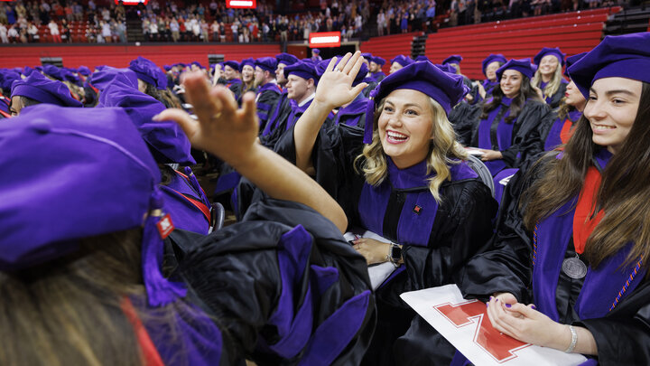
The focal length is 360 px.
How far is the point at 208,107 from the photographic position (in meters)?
0.70

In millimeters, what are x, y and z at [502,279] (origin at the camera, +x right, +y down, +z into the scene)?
(804, 438, 1632)

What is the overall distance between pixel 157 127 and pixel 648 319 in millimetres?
2077

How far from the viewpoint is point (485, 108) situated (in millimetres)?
5000

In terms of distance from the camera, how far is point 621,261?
4.51ft

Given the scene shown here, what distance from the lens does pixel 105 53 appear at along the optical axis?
1831 centimetres

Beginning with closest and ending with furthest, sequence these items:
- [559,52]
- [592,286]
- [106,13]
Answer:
[592,286], [559,52], [106,13]

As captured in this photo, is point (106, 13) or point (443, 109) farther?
point (106, 13)

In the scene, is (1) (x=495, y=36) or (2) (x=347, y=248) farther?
(1) (x=495, y=36)

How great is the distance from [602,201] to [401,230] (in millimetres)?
905

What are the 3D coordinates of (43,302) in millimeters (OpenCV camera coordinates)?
(-439, 186, 562)

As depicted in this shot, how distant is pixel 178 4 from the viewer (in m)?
24.3

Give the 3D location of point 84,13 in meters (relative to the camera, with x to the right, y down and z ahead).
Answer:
(-13.79, -9.73, 20.62)

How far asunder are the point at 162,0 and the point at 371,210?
27321 millimetres

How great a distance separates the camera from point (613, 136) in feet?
4.83

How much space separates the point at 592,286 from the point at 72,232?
5.66 ft

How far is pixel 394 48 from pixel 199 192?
19.4 m

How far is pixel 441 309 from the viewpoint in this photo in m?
1.43

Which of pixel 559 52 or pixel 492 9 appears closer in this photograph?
pixel 559 52

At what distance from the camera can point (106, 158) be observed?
0.58 meters

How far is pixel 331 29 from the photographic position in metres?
22.7

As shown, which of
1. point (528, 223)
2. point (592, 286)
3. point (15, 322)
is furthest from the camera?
point (528, 223)

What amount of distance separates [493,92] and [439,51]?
12.7 meters
